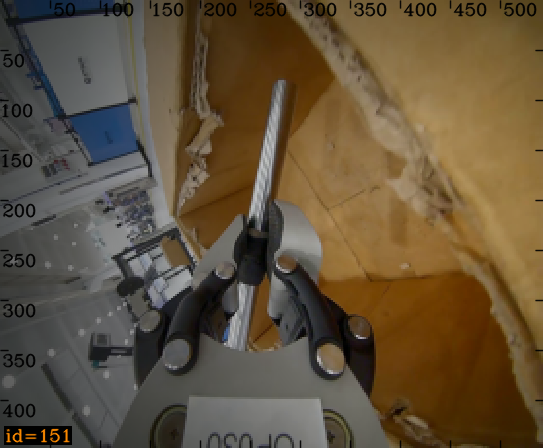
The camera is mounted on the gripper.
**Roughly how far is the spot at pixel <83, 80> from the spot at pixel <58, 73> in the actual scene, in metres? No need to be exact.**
around 0.3 metres

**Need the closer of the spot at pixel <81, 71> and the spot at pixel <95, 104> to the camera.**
the spot at pixel <81, 71>

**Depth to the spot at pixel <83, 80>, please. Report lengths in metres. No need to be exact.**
around 2.5 metres

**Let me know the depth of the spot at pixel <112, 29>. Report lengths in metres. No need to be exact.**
around 2.1 metres

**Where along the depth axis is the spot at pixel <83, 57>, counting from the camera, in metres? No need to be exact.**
around 2.2 metres

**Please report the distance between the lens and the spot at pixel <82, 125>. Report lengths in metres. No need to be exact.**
around 3.0 metres

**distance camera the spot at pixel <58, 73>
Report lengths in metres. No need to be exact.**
around 2.2 metres

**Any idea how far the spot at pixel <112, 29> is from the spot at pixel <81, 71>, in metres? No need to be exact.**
around 0.7 metres

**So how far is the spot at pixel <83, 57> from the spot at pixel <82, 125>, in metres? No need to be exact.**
around 1.2 metres

